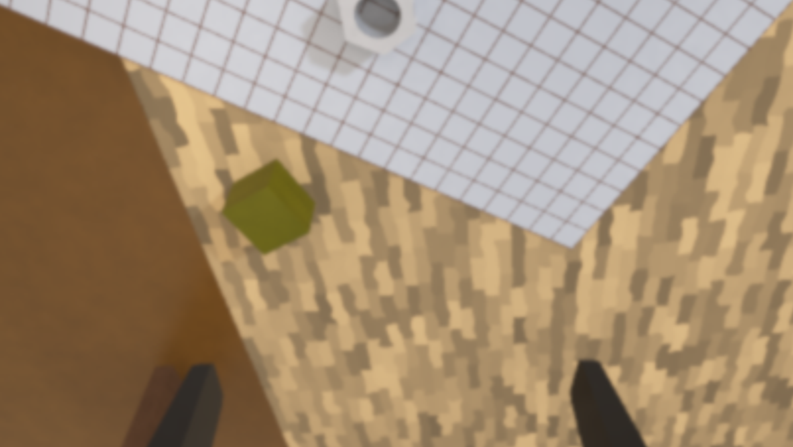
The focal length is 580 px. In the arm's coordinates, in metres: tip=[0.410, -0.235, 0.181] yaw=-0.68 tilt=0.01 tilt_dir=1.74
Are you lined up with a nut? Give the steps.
Nut: pixel (372, 32)
Going straight down, the gripper lands at: (401, 32)
Offset right in the picture ≈ -0.016 m
Offset up in the picture ≈ -0.003 m
Picture right, in the arm's axes = (cos(yaw), sin(yaw)) = (cos(-0.68), sin(-0.68)) = (0.778, -0.629)
Picture up, in the arm's axes = (-sin(yaw), cos(yaw)) = (0.629, 0.778)
Move = offset right · picture right + offset up · picture up = -0.016 · (0.778, -0.629) + (-0.003) · (0.629, 0.778) = (-0.014, 0.008) m
New position = tip + move = (0.410, -0.235) + (-0.014, 0.008) = (0.396, -0.227) m
Distance to move = √((-0.014)² + 0.008²) = 0.016 m
Lined up (within 0.02 m)? 0.016 < 0.02, so yes
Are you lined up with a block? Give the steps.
Block: pixel (270, 207)
Going straight down, the gripper lands at: (401, 32)
Offset right in the picture ≈ -0.082 m
Offset up in the picture ≈ -0.109 m
Picture right, in the arm's axes = (cos(yaw), sin(yaw)) = (cos(-0.68), sin(-0.68)) = (0.778, -0.629)
Picture up, in the arm's axes = (-sin(yaw), cos(yaw)) = (0.629, 0.778)
Move = offset right · picture right + offset up · picture up = -0.082 · (0.778, -0.629) + (-0.109) · (0.629, 0.778) = (-0.132, -0.033) m
New position = tip + move = (0.410, -0.235) + (-0.132, -0.033) = (0.278, -0.268) m
Distance to move = √((-0.132)² + (-0.033)²) = 0.136 m
Lined up (within 0.02 m)? 0.136 ≥ 0.02, so no
